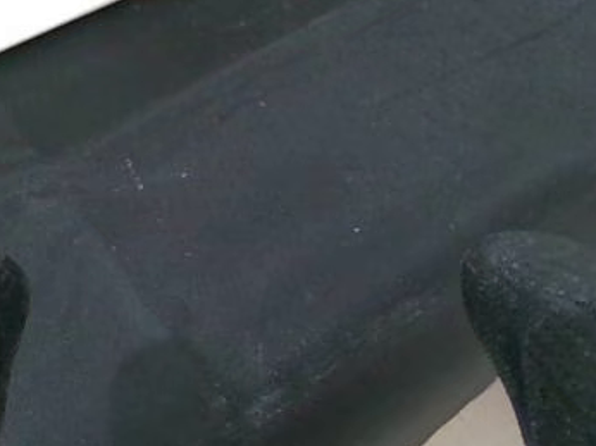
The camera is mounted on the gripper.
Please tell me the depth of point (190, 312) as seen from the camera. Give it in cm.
Approximately 18.9 centimeters.
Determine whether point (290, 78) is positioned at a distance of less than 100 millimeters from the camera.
no
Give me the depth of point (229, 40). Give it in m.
It's 0.246 meters away.
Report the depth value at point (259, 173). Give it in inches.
Maybe 8.5 inches.
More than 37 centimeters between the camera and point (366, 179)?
no
